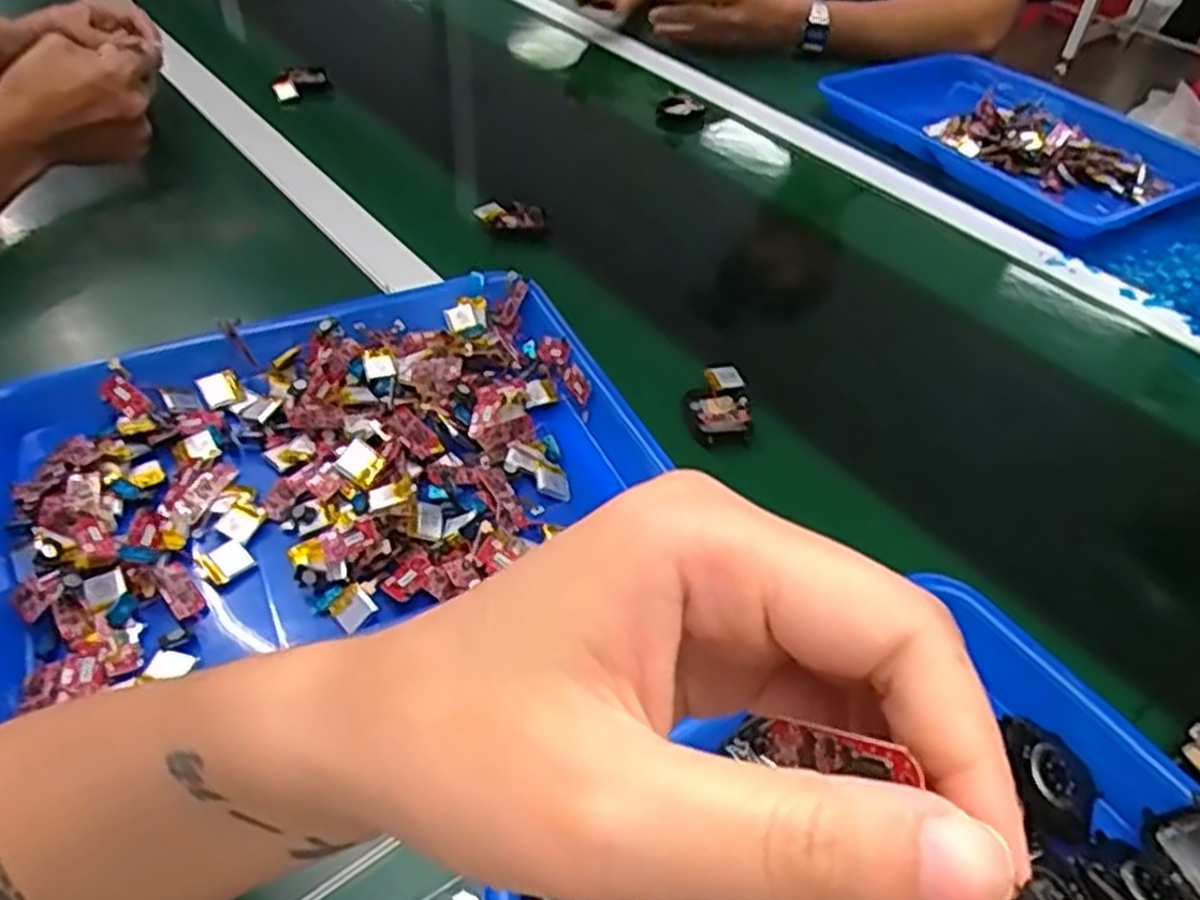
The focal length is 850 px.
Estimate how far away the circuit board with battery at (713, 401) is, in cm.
51.2
